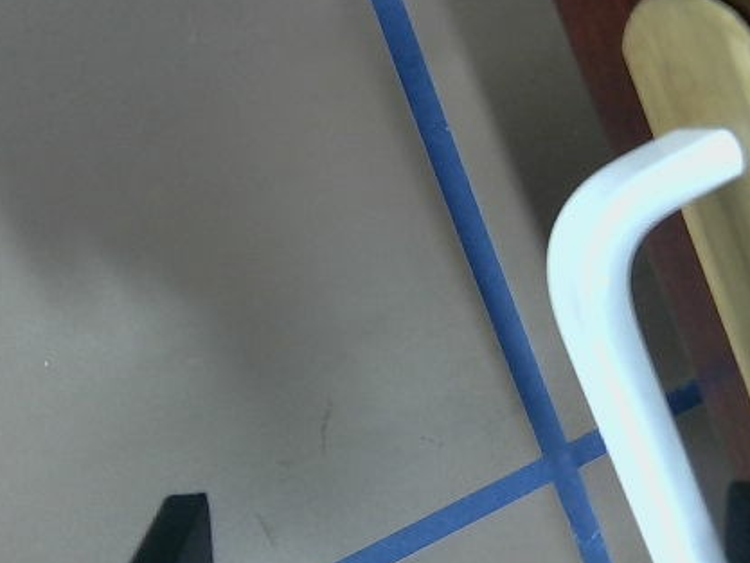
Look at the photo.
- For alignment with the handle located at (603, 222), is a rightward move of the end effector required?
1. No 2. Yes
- 2
